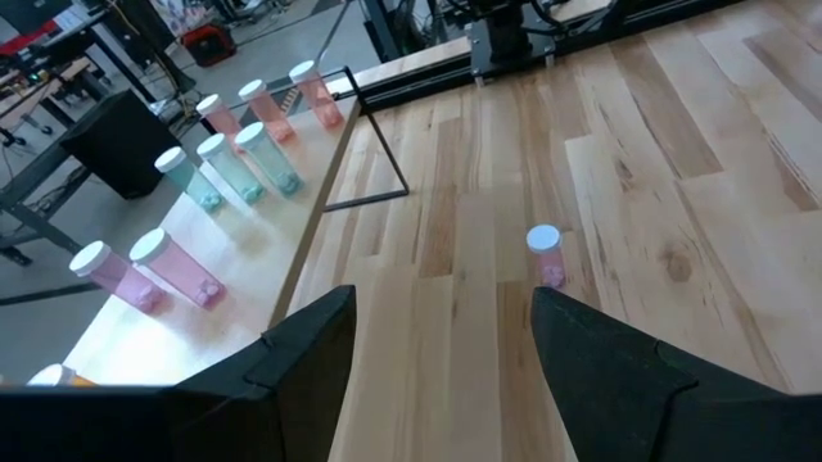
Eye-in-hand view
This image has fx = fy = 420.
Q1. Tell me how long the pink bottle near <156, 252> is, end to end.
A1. 6.8cm.

